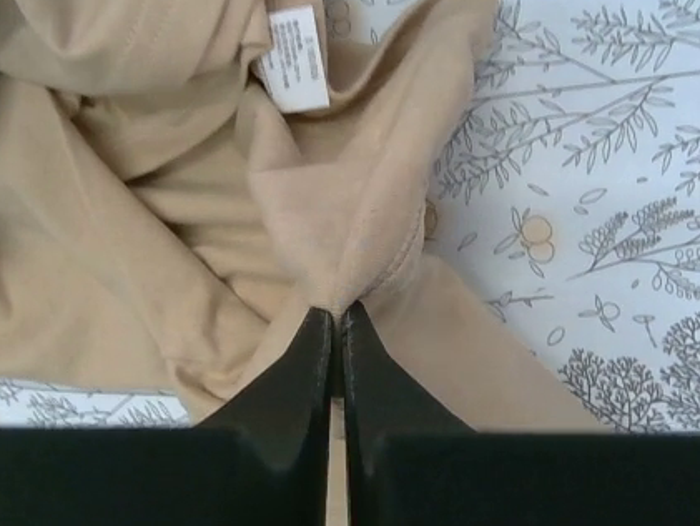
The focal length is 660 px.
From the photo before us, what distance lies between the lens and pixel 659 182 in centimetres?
21.4

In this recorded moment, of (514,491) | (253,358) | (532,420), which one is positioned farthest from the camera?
(253,358)

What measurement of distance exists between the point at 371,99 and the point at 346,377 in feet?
0.45

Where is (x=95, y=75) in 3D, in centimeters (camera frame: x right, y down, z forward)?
(-8.1, -5.9, 20.3)

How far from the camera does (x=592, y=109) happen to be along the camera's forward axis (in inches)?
8.59

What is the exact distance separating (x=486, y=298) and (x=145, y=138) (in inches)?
5.39

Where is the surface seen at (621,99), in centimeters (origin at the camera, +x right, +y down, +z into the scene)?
(9.0, -5.5, 21.5)

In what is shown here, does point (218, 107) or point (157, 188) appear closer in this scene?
point (218, 107)

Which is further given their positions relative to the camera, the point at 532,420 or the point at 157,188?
the point at 157,188

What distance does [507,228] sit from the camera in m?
0.23

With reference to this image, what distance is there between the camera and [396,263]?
163 millimetres

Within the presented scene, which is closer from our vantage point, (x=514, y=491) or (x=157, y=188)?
(x=514, y=491)

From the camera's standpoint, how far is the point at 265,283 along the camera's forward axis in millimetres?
253

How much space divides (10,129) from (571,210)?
206mm

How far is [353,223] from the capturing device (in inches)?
6.42

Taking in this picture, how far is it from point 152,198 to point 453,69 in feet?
0.41

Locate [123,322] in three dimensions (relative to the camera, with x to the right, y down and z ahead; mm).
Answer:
(-92, 24, 266)

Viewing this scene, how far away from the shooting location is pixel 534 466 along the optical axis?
0.03 m

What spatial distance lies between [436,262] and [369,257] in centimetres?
7.5

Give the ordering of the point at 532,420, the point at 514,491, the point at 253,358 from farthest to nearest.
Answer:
1. the point at 253,358
2. the point at 532,420
3. the point at 514,491

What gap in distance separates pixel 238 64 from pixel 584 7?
117mm

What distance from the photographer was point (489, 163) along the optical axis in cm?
23.0

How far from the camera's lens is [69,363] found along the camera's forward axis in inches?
10.91
